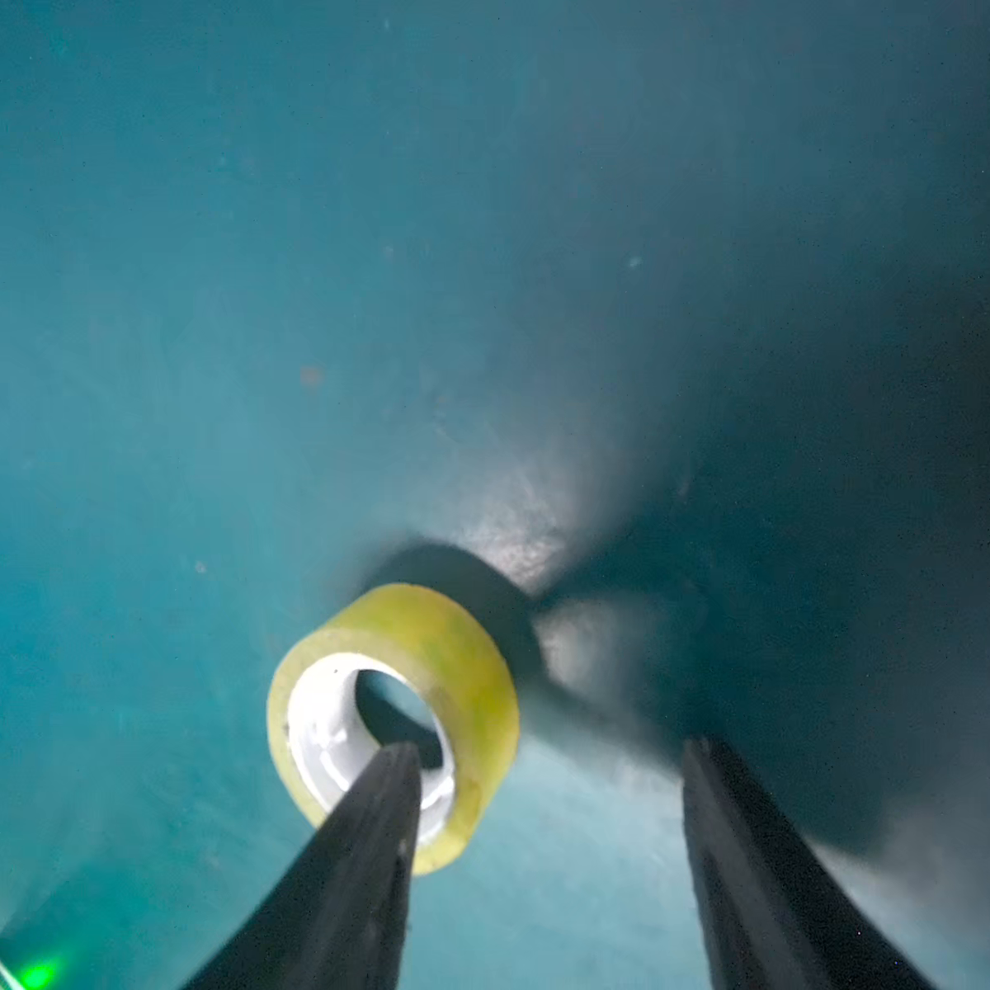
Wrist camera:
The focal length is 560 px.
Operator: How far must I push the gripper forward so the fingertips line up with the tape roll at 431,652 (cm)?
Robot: 0.8 cm
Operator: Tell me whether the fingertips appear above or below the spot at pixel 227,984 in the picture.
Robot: above
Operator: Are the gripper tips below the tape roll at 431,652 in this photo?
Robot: yes
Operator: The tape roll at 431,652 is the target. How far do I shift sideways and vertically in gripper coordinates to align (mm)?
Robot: left: 18 mm, up: 23 mm
